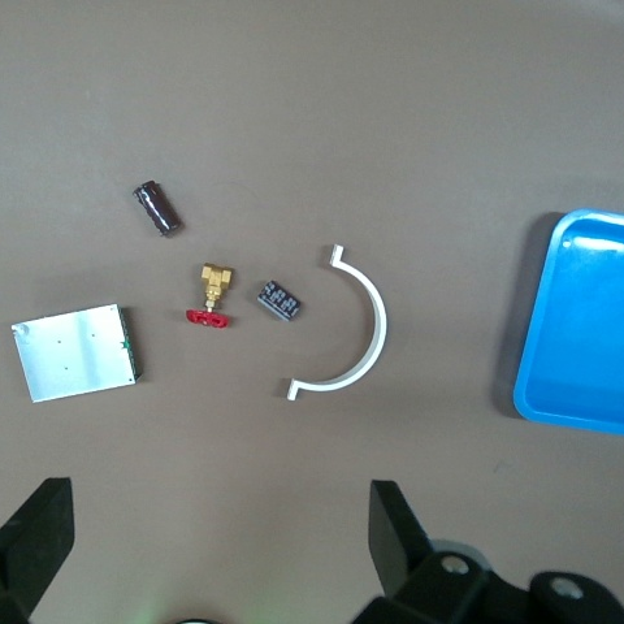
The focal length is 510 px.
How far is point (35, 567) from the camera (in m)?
0.126
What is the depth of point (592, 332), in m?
0.636
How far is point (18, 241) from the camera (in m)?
0.616
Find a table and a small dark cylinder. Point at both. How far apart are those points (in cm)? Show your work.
Table: at (220, 533), depth ≈ 67.6 cm
Small dark cylinder: at (157, 208), depth ≈ 58.7 cm
Gap in the image plane ≈ 42.3 cm
Depth gap = 67.6 - 58.7 = 8.9 cm
Straight-line distance = √(gap in the image plane² + depth gap²) = √(42.3² + 8.9²) = 43.2 cm
